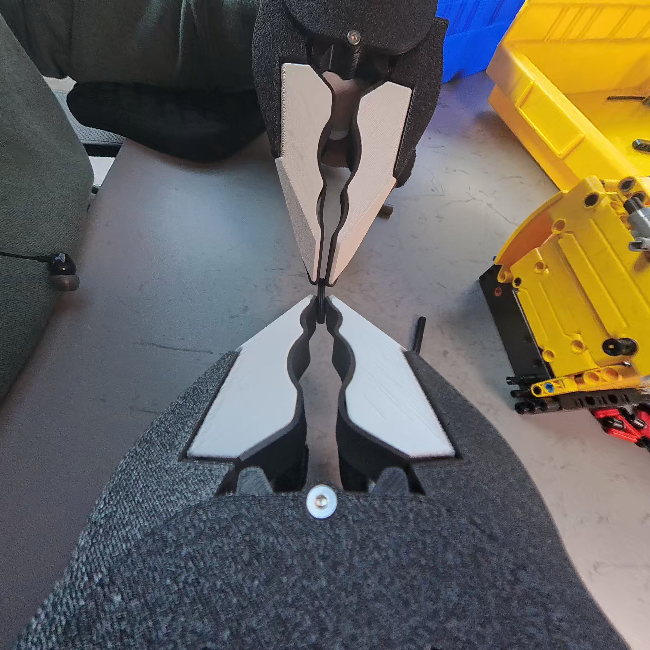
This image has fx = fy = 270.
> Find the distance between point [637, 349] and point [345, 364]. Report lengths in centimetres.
11.8
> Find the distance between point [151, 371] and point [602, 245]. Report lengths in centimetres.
23.3
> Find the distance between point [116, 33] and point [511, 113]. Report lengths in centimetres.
36.9
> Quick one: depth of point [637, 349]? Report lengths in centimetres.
10.9
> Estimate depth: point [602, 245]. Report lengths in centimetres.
12.0
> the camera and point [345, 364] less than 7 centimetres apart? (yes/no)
No
